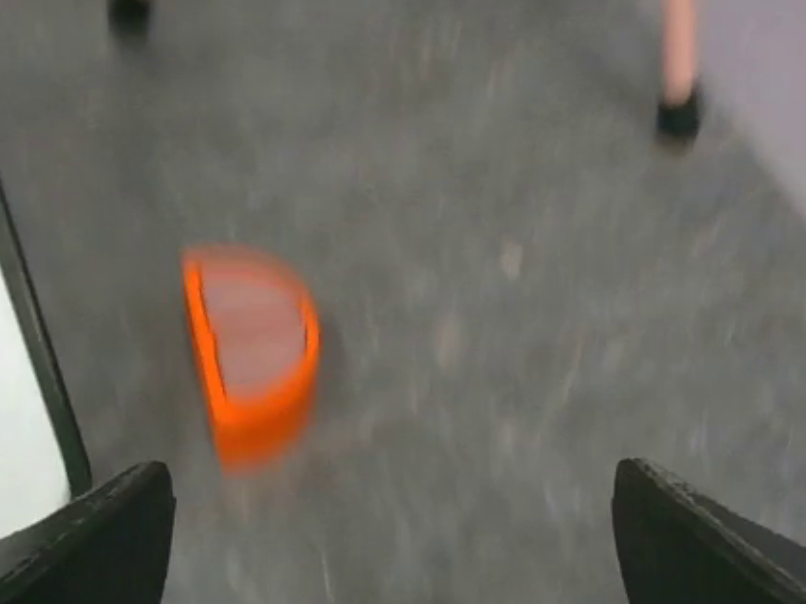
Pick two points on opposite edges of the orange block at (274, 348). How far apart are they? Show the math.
True size ≈ 3.8 cm
Opposite edges: (198, 362), (319, 340)
Size in the image = sqrt((319 - 198)^2 + (362 - 340)^2) = 123 px
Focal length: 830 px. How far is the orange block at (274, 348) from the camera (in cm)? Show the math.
Distance = focal length * true size / size in the image = 830 * 3.8 / 123 = 25.6 cm
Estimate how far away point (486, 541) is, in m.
0.27
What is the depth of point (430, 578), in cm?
25.6
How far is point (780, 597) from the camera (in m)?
0.09
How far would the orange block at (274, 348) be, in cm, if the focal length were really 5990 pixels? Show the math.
Distance = focal length * true size / size in the image = 5990 * 3.8 / 123 = 185.1 cm
